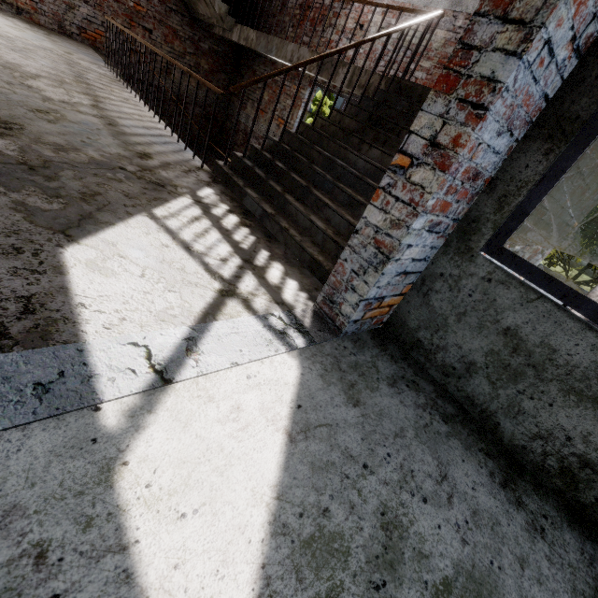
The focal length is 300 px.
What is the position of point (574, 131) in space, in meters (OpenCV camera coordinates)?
(1.32, -0.80, 1.43)

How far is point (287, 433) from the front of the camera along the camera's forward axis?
1266 millimetres

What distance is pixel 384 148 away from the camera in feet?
11.2

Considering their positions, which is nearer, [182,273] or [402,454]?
[402,454]

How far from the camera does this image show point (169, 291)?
5.38 feet

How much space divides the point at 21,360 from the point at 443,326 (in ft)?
6.99

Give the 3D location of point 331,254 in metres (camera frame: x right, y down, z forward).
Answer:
(0.28, -0.38, 2.58)

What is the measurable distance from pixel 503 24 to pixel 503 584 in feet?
7.09

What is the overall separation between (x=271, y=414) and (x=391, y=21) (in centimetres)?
775

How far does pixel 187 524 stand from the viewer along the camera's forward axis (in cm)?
90

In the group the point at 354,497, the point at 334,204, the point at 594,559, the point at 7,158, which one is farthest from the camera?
the point at 334,204

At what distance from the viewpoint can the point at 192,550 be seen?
0.85 m

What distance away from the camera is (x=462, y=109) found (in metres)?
1.31

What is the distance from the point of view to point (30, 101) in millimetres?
3020

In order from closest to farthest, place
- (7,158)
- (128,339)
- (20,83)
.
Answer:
1. (128,339)
2. (7,158)
3. (20,83)

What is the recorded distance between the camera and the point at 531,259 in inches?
162

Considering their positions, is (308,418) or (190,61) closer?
(308,418)

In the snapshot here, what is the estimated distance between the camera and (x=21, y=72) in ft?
12.0

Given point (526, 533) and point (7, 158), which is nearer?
point (526, 533)

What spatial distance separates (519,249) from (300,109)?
269 inches

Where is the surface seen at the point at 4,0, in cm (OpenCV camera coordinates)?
(-633, -641, 642)

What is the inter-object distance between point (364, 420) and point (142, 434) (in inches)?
39.1

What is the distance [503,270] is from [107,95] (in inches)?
220
